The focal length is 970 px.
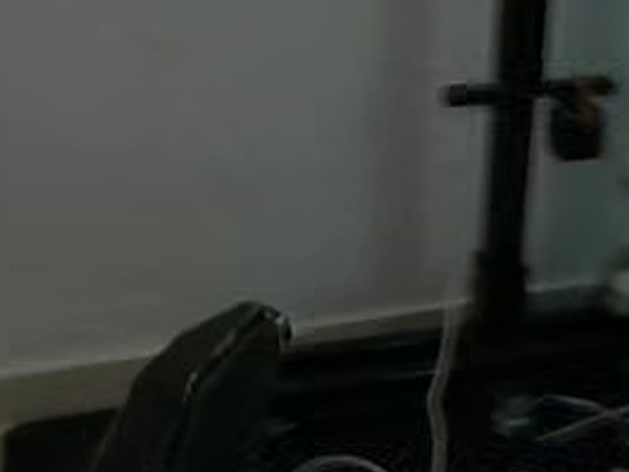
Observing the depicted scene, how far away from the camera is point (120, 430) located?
87 mm

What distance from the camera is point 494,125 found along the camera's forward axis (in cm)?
132.0

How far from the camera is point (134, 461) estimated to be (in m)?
0.082

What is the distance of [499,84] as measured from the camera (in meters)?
1.269
